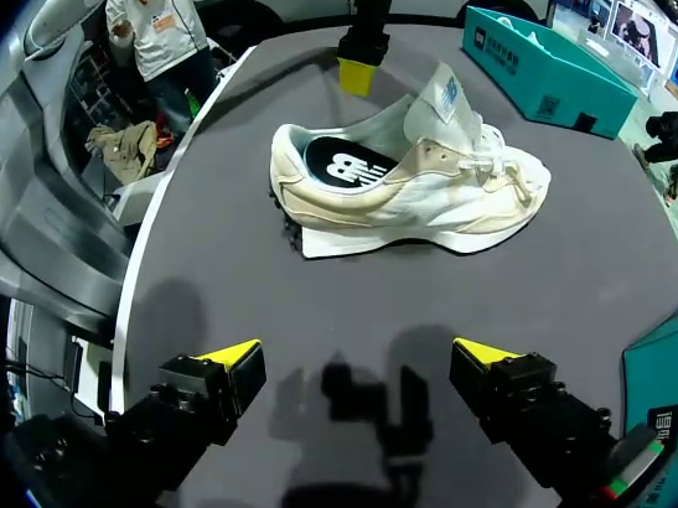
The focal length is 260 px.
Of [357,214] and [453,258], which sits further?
[453,258]

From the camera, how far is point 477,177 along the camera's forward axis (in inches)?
7.46

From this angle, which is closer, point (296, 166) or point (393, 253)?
point (296, 166)

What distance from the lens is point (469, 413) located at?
174 mm

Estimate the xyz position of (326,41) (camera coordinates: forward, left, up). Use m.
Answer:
(0.576, 0.049, 0.611)

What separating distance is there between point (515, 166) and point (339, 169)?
0.515 ft

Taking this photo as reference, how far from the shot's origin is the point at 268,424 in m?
0.194

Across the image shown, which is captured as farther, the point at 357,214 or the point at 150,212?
the point at 150,212

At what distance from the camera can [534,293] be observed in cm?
20.9

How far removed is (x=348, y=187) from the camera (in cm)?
20.4

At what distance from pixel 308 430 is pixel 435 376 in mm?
119

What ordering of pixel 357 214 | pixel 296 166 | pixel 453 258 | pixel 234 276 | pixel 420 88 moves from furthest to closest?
pixel 420 88 > pixel 234 276 > pixel 453 258 > pixel 357 214 > pixel 296 166

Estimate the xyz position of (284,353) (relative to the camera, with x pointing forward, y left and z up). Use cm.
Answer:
(22.3, 5.0, -9.0)

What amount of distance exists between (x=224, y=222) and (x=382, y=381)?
25.1cm

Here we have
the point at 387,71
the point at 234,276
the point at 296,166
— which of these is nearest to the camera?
the point at 296,166

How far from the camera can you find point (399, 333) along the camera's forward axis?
21.7 cm

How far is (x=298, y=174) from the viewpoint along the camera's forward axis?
7.24 inches

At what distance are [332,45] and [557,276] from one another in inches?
28.92

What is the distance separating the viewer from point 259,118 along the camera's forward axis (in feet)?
1.323

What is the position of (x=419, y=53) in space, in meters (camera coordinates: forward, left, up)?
(0.475, -0.184, 0.482)

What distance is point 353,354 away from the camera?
0.704ft

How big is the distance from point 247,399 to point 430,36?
895 mm

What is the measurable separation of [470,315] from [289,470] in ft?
0.716
